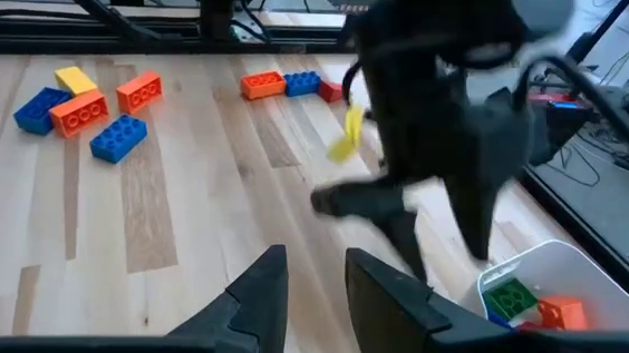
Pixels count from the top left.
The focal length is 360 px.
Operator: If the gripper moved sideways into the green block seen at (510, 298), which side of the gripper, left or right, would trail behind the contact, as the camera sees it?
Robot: left
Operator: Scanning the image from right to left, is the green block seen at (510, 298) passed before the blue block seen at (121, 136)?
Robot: yes
